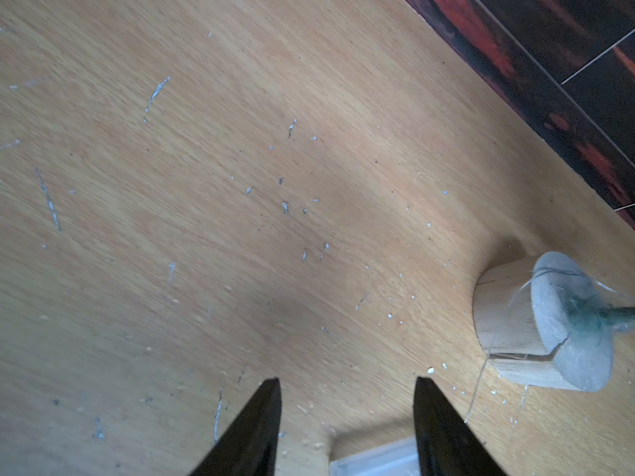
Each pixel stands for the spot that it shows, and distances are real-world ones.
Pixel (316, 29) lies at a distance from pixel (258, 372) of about 10.7 in.
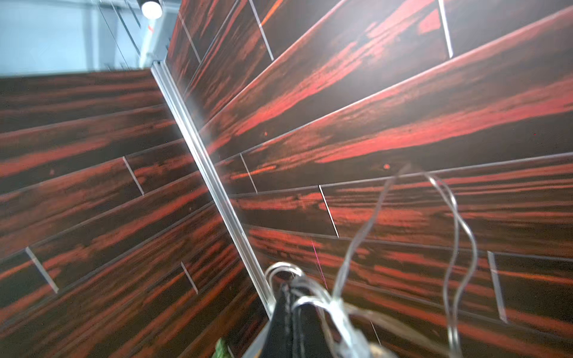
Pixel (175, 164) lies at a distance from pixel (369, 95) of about 25.1 in.
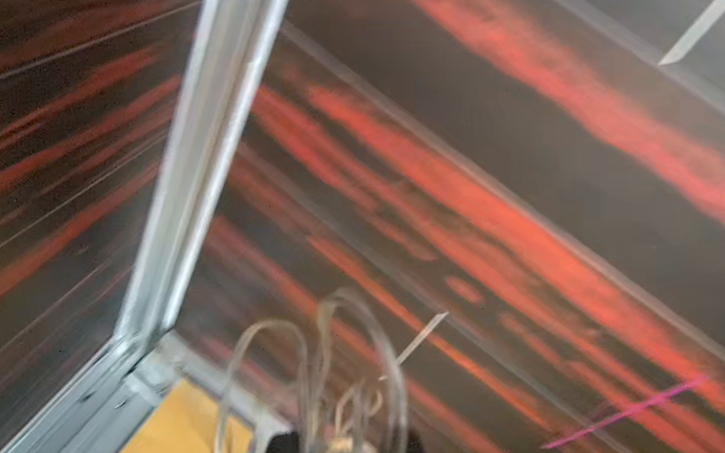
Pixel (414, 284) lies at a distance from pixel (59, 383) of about 14.3 in.
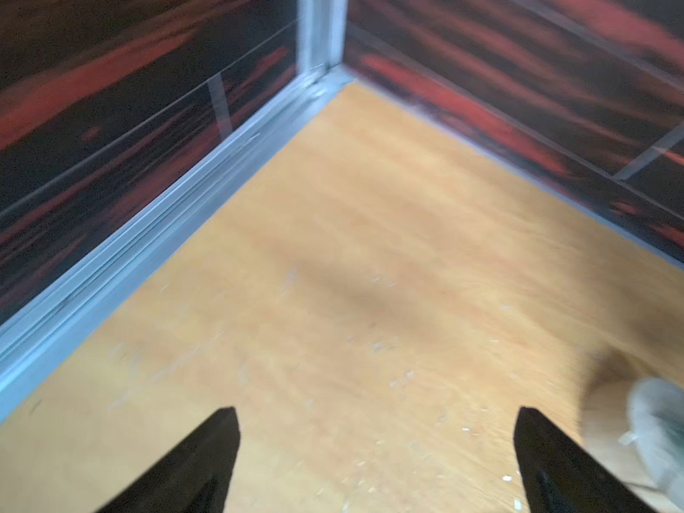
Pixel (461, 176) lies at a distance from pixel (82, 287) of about 16.8 in.
